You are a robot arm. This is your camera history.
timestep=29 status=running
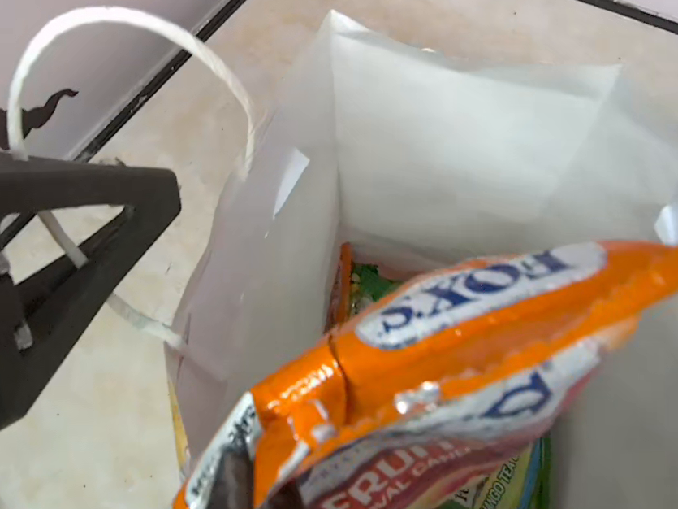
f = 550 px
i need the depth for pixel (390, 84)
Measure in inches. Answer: ~9.7 inches
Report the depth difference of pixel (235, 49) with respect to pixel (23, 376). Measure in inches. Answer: ~17.0 inches
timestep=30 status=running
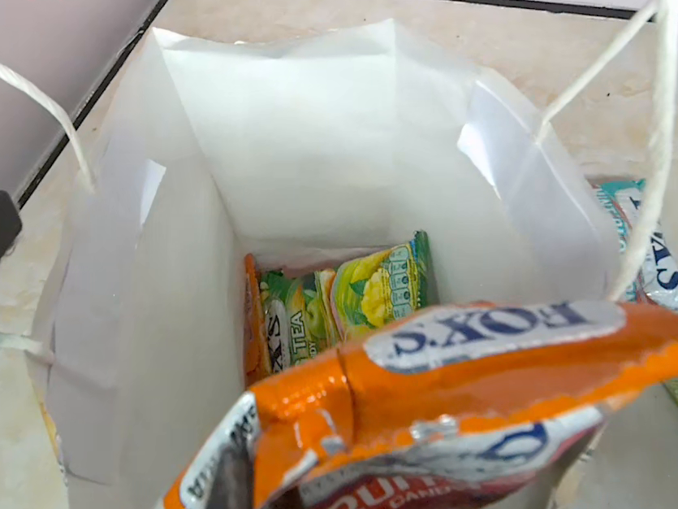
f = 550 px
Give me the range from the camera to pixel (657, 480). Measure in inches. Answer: ~15.8 inches
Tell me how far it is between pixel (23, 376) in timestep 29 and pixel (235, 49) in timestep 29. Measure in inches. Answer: ~19.6 inches
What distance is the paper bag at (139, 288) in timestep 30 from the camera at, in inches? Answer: ~9.4 inches
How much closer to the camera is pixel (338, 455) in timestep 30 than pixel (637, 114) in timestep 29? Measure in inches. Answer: 5.3 inches
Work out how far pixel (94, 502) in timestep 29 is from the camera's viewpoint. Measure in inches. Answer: ~15.8 inches
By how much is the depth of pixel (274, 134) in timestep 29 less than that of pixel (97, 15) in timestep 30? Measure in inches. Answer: 16.3 inches
